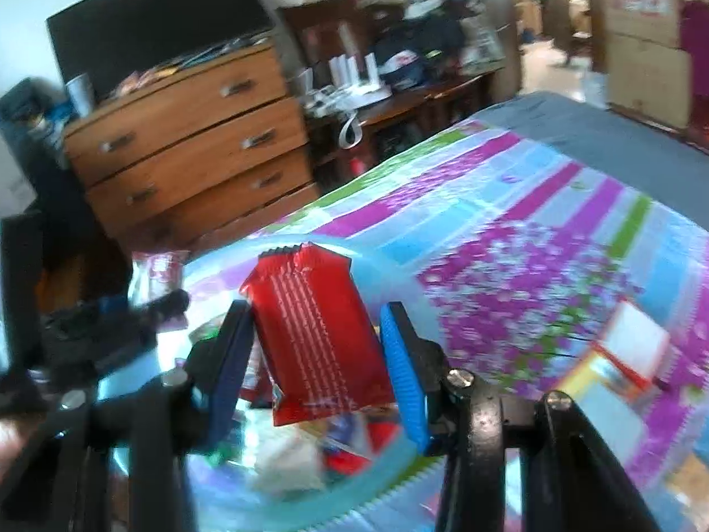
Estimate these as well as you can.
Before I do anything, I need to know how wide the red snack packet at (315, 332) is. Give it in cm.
3.7 centimeters.
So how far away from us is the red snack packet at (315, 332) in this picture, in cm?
10.9 centimeters.
